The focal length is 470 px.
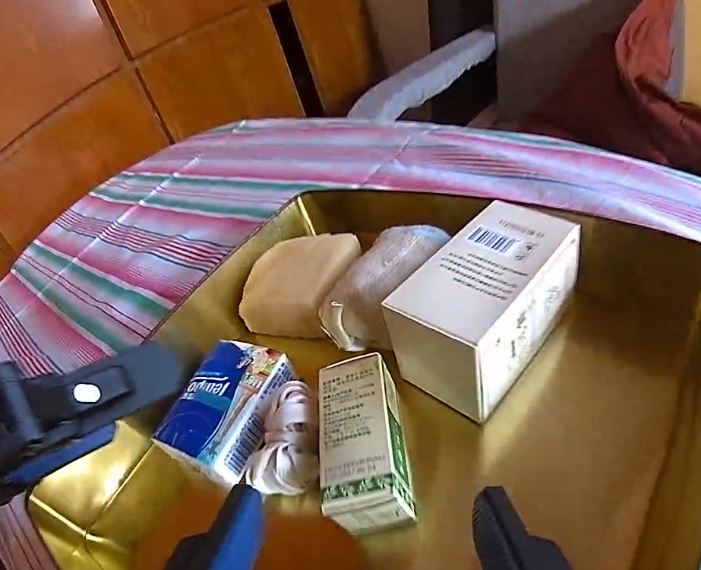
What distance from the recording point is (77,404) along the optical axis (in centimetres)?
10.4

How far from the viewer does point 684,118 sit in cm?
46.1

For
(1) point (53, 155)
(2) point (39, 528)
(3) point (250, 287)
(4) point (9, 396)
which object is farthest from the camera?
(1) point (53, 155)

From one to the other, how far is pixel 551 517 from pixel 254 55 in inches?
43.52

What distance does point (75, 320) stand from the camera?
1.331 ft

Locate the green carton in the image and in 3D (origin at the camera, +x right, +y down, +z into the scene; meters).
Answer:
(364, 441), at (0.006, 0.061, 0.176)

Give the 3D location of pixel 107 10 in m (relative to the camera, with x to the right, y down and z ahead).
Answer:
(-0.457, -0.551, 0.695)

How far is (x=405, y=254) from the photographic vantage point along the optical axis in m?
0.24

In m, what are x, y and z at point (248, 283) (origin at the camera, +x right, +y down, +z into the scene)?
(-0.064, -0.002, 0.290)

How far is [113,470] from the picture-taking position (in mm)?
232

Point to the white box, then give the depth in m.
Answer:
(483,305), 0.184 m

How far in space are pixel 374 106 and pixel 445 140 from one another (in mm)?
244

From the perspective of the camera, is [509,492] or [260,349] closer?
[509,492]

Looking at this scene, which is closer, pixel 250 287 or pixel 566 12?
pixel 250 287

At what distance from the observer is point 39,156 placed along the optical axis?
67.6cm

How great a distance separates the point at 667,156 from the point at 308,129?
0.46m

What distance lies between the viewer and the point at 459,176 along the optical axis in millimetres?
381

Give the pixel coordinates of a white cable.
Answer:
(285,441)

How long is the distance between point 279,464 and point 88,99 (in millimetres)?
829

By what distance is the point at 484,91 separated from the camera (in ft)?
3.12

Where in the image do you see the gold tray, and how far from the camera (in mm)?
(598,463), 172 mm
